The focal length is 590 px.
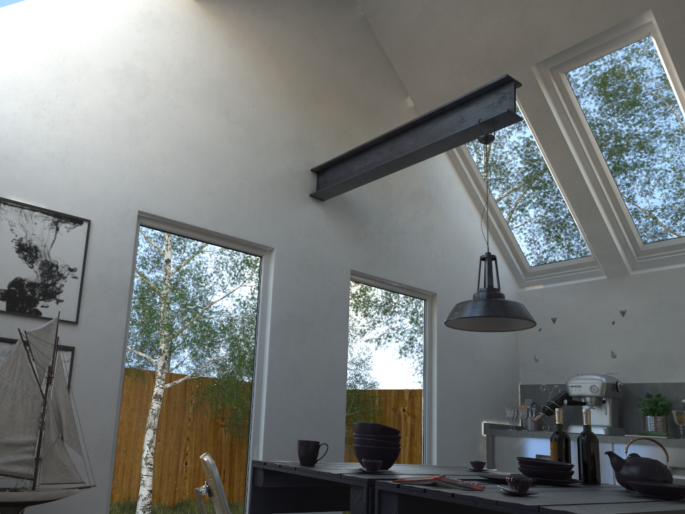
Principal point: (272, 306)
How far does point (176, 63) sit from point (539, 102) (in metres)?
2.69

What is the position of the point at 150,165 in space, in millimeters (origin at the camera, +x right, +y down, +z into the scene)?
(-705, -840, 3481)

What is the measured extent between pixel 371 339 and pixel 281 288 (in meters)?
0.96

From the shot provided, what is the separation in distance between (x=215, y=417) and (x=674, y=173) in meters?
3.76

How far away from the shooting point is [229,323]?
3.77 meters

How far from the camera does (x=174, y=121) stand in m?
3.62

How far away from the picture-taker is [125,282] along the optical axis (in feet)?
10.8

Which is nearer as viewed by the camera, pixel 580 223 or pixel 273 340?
pixel 273 340

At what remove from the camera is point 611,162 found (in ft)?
14.8

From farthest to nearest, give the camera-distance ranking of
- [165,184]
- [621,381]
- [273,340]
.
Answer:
1. [621,381]
2. [273,340]
3. [165,184]

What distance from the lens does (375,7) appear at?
4.70 m

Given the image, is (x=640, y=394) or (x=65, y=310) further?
(x=640, y=394)

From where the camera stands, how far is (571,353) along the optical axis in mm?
5066

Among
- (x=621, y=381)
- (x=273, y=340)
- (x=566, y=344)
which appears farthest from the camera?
(x=566, y=344)

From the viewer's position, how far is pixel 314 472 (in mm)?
2392

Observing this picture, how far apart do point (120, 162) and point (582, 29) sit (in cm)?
318

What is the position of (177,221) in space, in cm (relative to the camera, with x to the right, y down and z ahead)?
(-56, -52, 354)

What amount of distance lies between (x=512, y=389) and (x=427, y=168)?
2.14 meters

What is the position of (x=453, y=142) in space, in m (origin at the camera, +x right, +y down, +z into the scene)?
(1.04, -0.92, 3.28)

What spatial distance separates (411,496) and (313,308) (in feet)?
6.96

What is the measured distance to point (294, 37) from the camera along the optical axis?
430 cm

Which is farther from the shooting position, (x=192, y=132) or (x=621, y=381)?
(x=621, y=381)

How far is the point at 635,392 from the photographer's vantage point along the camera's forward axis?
181 inches
